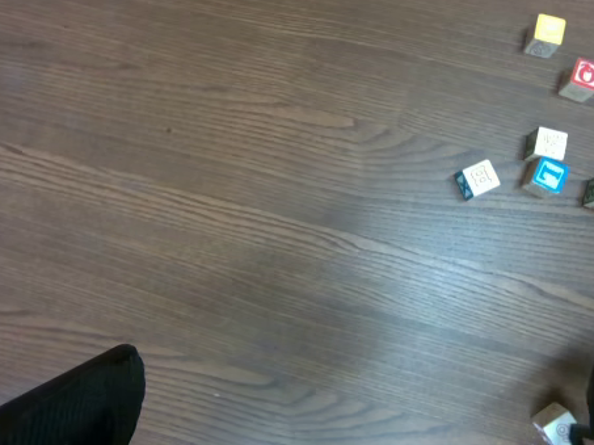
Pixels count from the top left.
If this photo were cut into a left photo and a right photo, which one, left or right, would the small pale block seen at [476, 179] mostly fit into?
right
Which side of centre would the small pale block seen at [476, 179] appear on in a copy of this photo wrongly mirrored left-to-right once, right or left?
left
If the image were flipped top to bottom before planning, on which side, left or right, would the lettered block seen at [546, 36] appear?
right
